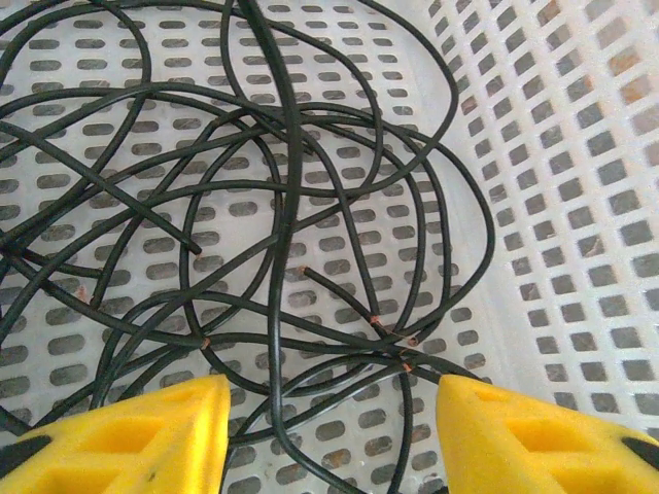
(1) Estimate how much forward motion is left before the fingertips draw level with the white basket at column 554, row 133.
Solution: 7.9 cm
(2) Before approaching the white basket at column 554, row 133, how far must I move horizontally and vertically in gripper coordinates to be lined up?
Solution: right 8.0 cm, up 4.5 cm
